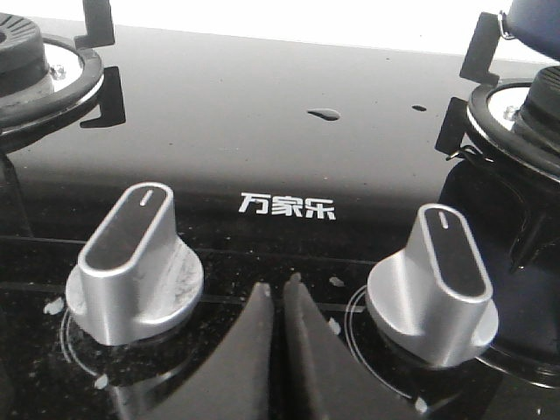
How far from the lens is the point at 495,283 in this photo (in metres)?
0.19

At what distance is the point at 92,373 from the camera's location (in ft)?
0.45

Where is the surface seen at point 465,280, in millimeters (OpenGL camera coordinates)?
(55, -26, -128)

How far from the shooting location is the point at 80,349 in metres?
0.14

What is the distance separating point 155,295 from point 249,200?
0.286 ft

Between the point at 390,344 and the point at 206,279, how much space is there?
74 mm

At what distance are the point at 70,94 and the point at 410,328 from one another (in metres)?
0.25

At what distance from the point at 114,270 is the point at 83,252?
0.01m

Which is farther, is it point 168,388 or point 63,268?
point 63,268

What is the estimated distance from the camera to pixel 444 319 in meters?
0.13

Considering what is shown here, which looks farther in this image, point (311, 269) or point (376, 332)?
point (311, 269)

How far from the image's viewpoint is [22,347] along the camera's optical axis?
142mm

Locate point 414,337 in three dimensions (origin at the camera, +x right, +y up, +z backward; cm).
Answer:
(4.3, -4.6, -13.9)

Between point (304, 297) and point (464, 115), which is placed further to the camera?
point (464, 115)

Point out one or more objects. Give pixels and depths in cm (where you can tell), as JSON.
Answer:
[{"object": "pot", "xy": [534, 16], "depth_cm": 25.7}, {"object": "droplet", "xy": [324, 113]}]

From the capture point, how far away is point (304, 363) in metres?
0.07

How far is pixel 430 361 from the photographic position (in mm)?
142

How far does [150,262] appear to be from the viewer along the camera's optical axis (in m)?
0.13
